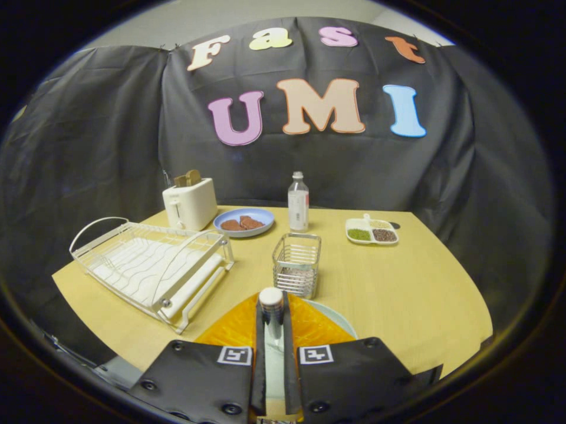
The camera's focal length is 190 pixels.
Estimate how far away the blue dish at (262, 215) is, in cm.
69.0
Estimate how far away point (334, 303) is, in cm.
33.0
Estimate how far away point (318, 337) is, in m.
0.079
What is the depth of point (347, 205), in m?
0.812
